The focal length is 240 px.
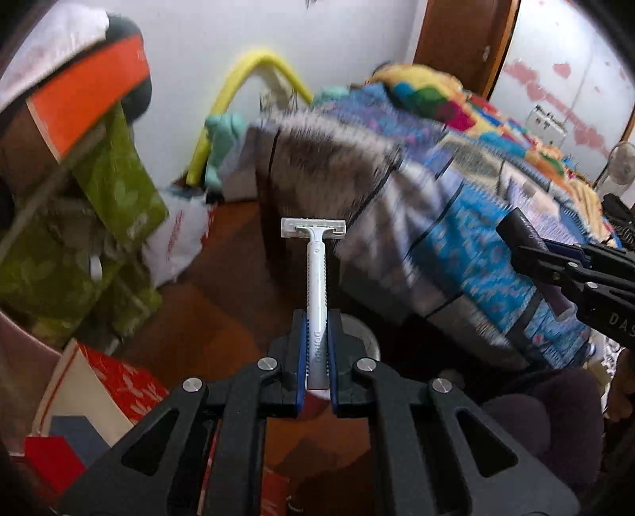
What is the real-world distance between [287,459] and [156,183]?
103.1 centimetres

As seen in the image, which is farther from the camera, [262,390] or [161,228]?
[161,228]

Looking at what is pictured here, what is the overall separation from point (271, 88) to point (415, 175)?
40.63 inches

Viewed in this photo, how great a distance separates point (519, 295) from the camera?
1.054 ft

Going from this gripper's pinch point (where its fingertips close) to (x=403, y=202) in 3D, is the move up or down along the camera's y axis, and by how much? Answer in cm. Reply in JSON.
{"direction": "up", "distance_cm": 11.8}

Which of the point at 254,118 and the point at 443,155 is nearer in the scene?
the point at 443,155

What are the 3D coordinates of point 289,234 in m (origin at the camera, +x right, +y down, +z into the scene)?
(-0.020, -0.015, 0.173)

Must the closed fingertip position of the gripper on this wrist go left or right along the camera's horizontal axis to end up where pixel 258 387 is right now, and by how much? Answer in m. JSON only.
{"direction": "left", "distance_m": 0.019}

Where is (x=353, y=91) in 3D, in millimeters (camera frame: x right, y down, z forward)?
(106, -490, 602)

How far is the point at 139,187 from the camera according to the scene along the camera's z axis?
0.349m

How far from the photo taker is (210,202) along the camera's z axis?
0.873 m

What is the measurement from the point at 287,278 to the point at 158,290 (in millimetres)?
441

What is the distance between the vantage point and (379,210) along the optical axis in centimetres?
34.9

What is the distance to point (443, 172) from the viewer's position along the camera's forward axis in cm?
39.1

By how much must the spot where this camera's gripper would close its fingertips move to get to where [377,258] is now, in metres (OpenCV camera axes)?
(0.096, -0.030, 0.256)

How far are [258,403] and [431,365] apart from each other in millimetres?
732

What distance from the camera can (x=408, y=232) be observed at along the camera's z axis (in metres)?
0.367

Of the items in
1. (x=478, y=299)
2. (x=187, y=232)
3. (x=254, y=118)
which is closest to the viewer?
(x=478, y=299)

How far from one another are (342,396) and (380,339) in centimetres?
66.8

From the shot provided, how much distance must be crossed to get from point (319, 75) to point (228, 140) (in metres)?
0.914

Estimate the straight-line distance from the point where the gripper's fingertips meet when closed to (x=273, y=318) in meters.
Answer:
0.581

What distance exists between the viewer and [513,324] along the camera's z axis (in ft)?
1.048

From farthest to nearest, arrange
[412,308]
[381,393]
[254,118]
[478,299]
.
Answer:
[254,118]
[412,308]
[478,299]
[381,393]

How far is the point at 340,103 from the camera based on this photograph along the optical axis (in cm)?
44.1

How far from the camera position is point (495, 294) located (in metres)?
0.329

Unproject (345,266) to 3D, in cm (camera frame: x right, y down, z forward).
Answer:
(7.8, 2.9, 69.6)

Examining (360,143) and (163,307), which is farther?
(163,307)
